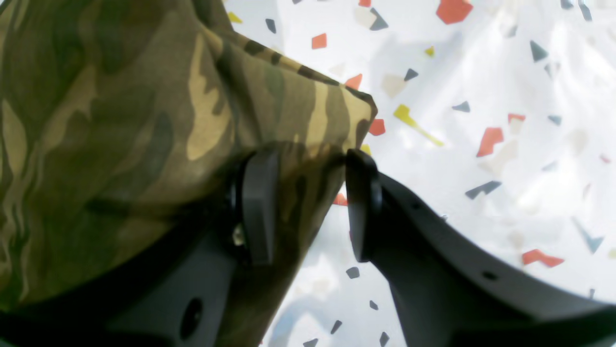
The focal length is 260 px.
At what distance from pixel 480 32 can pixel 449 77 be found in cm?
2.6

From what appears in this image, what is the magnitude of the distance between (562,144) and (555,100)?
0.076 ft

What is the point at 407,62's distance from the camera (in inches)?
5.56

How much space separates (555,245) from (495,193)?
0.04 meters

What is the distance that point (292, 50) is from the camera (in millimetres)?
147

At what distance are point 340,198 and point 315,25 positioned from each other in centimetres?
9.7

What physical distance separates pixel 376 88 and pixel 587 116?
0.11m

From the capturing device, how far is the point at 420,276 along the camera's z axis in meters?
0.07

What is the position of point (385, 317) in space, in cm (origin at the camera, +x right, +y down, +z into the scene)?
(4.2, 7.9, 14.5)

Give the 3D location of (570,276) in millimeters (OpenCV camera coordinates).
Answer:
(130, 51, 129)

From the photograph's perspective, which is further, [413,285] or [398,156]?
[398,156]

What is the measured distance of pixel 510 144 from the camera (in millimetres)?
137

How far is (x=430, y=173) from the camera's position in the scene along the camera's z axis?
5.52 inches

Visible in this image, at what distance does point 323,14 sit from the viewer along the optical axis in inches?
5.71

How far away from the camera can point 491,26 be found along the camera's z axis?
13.4cm

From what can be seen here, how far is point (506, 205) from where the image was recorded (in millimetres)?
134

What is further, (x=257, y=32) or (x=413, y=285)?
(x=257, y=32)

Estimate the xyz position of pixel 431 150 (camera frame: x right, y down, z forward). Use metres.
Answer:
(0.065, -0.013, 0.141)

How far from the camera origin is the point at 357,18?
0.14 meters
